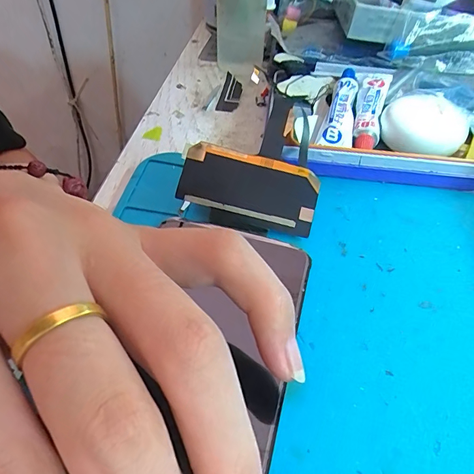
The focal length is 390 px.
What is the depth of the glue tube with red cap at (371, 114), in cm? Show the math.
Endpoints: (377, 73), (361, 149)
True size ~ 4.8 cm
Apparent size = sqrt((377 - 361)**2 + (149 - 73)**2) = 78 px
Depth = focal length * true size / apparent size = 390 * 4.8 / 78 = 24.0 cm
